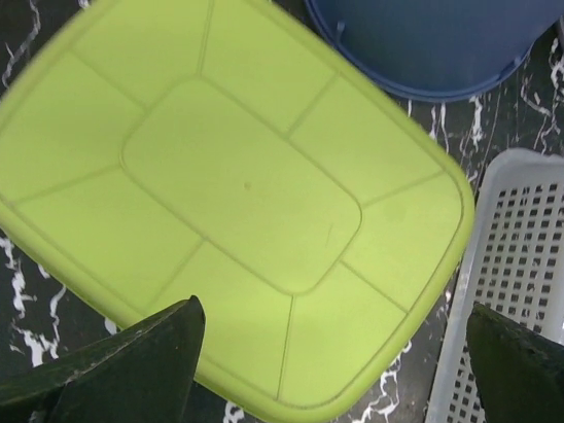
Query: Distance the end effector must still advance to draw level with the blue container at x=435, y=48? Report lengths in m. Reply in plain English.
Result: Only counting the approach direction, the blue container at x=435, y=48 is forward of the fingertip plane by 0.264 m.
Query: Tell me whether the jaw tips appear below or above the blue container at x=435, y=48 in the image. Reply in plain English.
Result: The jaw tips appear below the blue container at x=435, y=48 in the image.
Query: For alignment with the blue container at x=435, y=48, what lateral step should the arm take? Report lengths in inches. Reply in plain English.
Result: The off-center distance of the blue container at x=435, y=48 from the gripper centerline is 3.0 in to the right.
